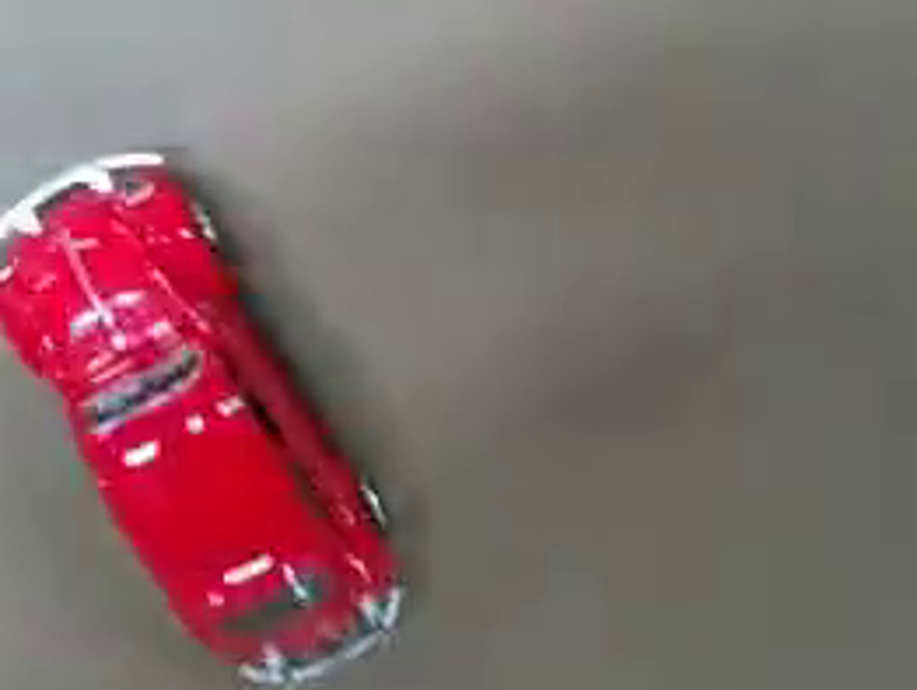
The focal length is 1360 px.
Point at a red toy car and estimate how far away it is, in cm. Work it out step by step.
Location: (225, 481)
Edges: (50, 184), (339, 660)
Span in the image = √((339 - 50)² + (660 - 184)²) = 557 px
Real span ≈ 11.5 cm
Depth = focal length · real span / span in the image = 1360 · 11.5 / 557 = 28.1 cm
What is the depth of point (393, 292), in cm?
28.7
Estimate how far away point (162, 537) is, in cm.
26.3
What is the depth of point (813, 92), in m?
0.280
